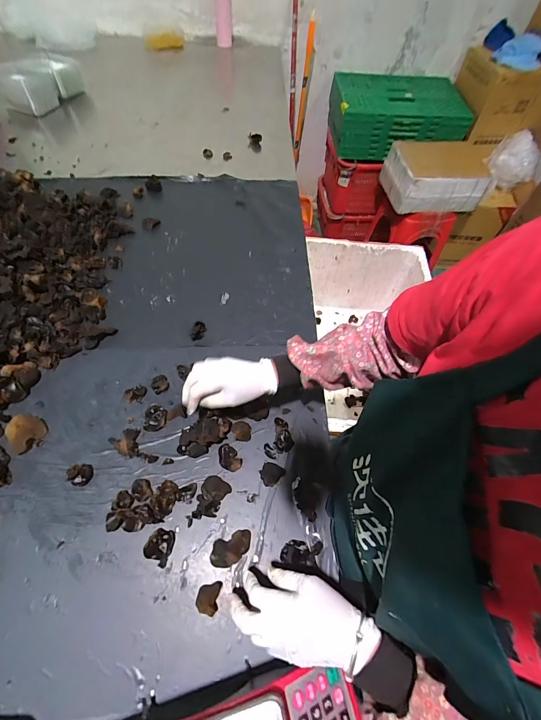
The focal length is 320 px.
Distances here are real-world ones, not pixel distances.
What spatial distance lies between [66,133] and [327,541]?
1.492m

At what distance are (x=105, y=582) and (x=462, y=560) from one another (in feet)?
1.491

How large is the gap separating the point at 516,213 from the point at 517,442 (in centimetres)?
186.4

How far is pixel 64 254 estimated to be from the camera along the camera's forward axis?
68.3 centimetres

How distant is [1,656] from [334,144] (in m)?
1.853

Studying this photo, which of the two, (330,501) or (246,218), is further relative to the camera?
(246,218)

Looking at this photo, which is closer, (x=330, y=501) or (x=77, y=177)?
(x=330, y=501)

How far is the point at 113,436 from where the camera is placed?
53.3cm

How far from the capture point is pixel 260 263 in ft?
2.482

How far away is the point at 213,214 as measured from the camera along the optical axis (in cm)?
80.6

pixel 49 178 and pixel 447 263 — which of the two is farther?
pixel 447 263

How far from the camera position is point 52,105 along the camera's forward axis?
1072 mm

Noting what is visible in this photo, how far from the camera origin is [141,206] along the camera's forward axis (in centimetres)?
82.8

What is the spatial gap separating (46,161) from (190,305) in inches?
28.61

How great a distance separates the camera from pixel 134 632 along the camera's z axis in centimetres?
41.2

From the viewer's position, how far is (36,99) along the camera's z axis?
1030mm

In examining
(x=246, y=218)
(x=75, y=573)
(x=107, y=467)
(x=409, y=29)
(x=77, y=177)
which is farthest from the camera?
(x=409, y=29)

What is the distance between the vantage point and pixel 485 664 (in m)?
0.191

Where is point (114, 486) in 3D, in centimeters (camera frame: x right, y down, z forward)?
(-24.4, 19.8, 49.4)

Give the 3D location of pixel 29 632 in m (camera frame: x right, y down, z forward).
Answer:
(-0.309, 0.349, 0.403)

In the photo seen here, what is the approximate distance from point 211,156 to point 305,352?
0.846 m

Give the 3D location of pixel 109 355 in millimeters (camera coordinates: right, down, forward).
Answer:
(-311, -8, 610)

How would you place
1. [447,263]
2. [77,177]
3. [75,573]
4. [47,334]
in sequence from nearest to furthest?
[75,573] < [47,334] < [77,177] < [447,263]
